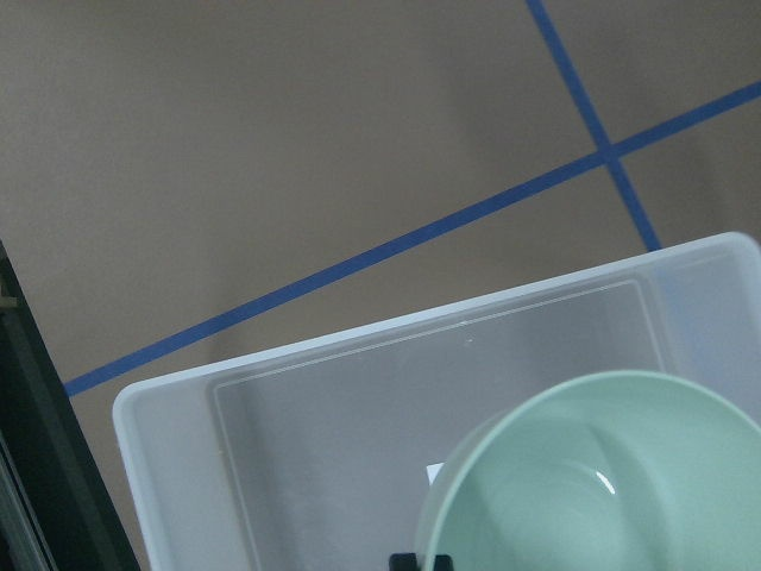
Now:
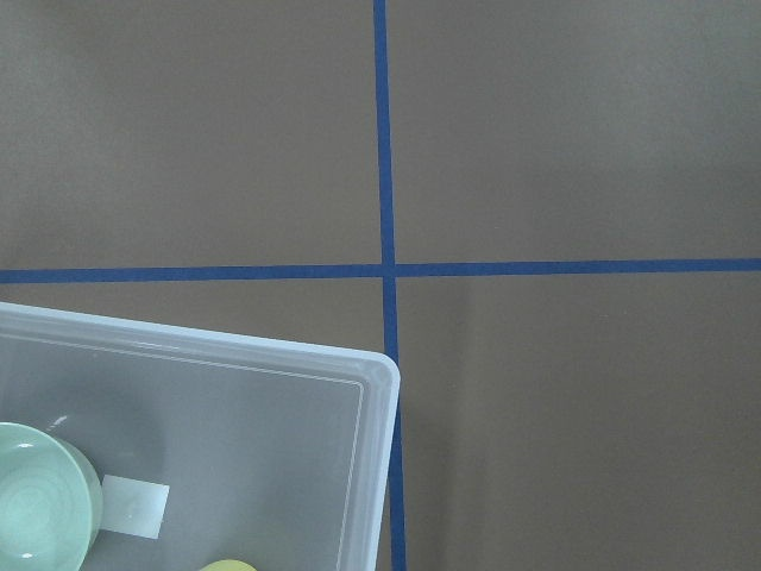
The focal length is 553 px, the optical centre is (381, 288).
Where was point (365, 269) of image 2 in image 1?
[584, 162]
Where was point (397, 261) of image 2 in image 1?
[612, 141]
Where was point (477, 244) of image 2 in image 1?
[688, 87]
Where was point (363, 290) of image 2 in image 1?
[592, 185]
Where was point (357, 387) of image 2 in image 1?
[632, 284]
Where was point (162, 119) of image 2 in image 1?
[300, 92]
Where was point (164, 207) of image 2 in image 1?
[349, 185]
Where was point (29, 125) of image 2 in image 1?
[166, 157]
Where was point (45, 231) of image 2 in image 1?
[241, 260]
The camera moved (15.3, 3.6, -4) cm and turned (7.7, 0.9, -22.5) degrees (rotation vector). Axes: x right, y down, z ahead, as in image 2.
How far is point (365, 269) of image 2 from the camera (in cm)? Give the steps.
Match in image 1: (584, 162)
Lens distortion: small
Corrected for the turn = (584, 162) rotated by (-7.7, -0.9, 22.5) degrees = (590, 320)
Shift in x = 590 - 365 = 225 px
Pixels from centre = 590 - 381 = 209 px
Depth = (focal length * move right - pixels from centre * move ahead) / shift = (553 * 15.3 - 209 * (-4)) / 225 = (8460.9 - (-836)) / 225 = 9296.9 / 225 = 41.3 cm
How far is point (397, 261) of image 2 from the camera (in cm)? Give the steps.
Match in image 1: (612, 141)
Lens distortion: small
Corrected for the turn = (612, 141) rotated by (-7.7, -0.9, 22.5) degrees = (622, 312)
Shift in x = 622 - 397 = 225 px
Pixels from centre = 622 - 381 = 241 px
Depth = (focal length * move right - pixels from centre * move ahead) / shift = (553 * 15.3 - 241 * (-4)) / 225 = (8460.9 - (-964)) / 225 = 9424.9 / 225 = 41.9 cm
